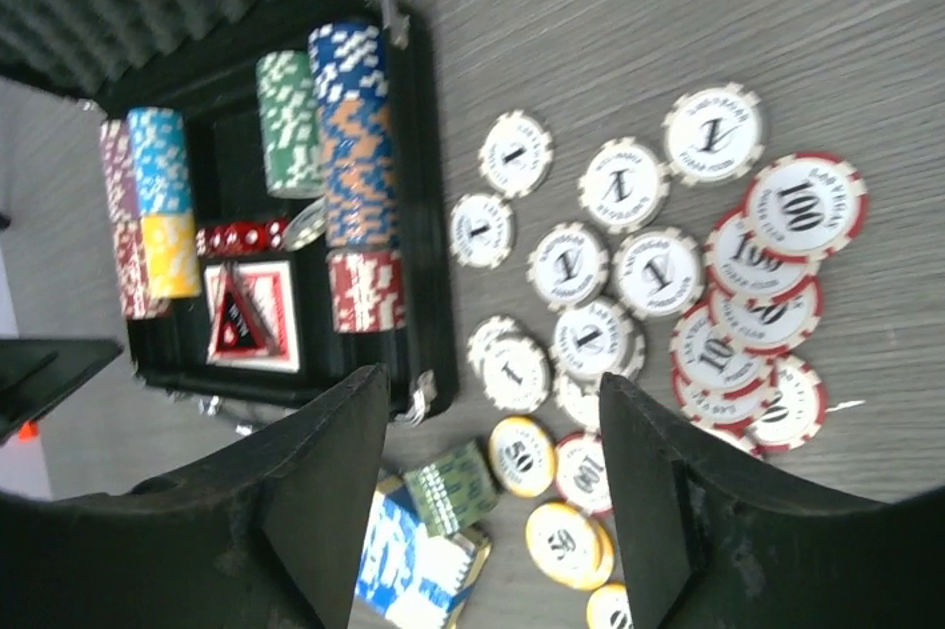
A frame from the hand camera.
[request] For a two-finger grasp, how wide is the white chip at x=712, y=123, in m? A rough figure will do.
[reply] It's about 0.04 m across.
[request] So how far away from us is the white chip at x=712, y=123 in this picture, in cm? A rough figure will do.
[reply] It's roughly 22 cm from the lens.
